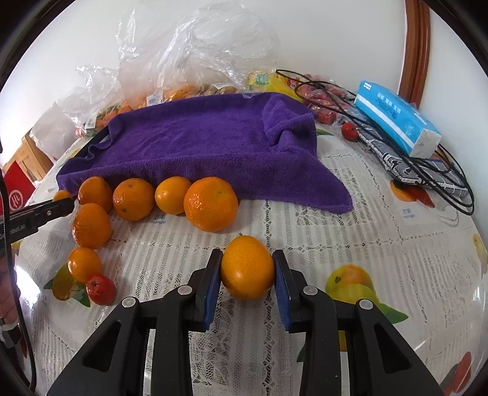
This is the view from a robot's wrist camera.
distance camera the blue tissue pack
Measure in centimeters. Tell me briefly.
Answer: Roughly 19 cm.
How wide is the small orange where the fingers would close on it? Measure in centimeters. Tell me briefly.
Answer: Best guess: 3 cm.
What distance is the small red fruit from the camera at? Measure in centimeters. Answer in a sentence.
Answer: I'd say 23 cm.
